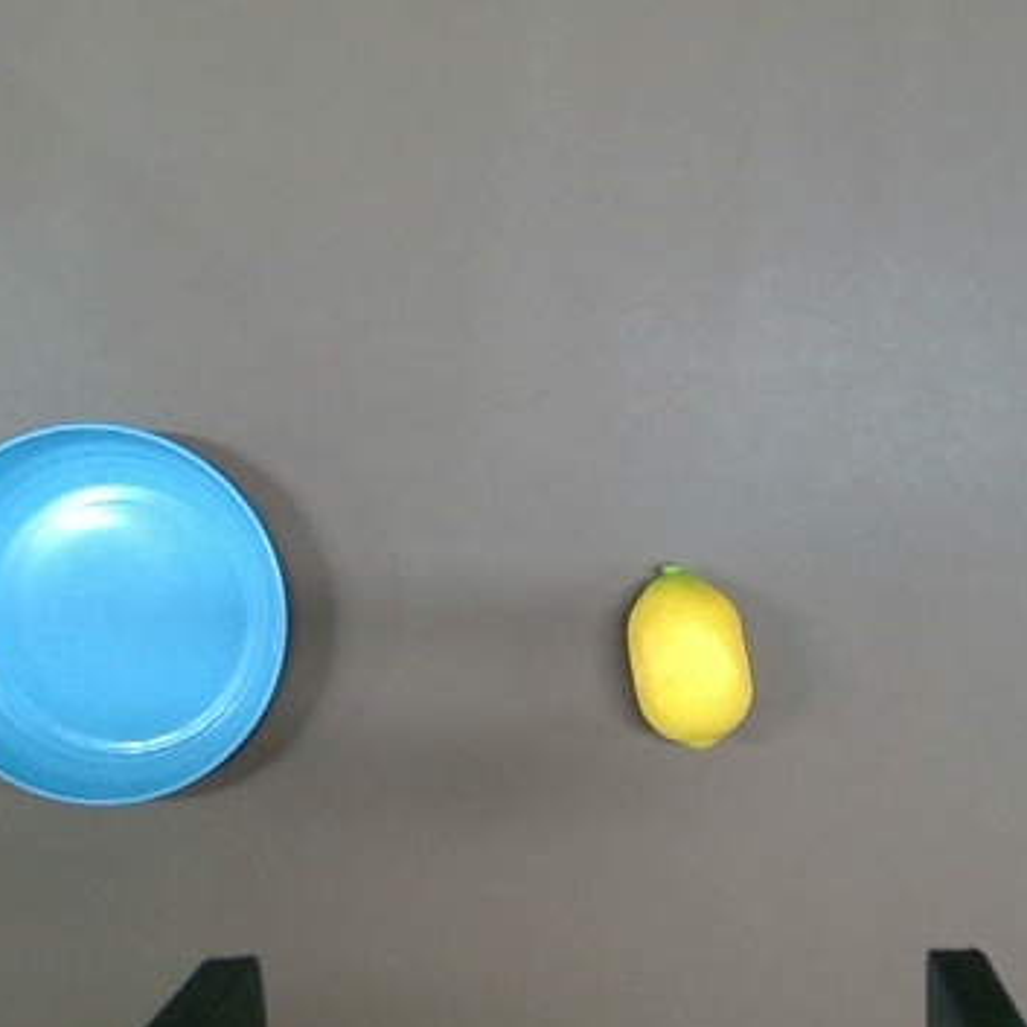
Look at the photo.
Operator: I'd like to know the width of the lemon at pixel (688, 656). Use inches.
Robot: Around 2 in, I'd say.
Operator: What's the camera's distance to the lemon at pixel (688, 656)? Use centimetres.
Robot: About 54 cm.
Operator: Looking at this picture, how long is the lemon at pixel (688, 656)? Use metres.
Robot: Approximately 0.09 m.
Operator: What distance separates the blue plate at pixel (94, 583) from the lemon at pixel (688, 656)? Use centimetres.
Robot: roughly 32 cm
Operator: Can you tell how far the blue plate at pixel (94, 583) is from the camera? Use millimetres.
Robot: I'd estimate 591 mm.
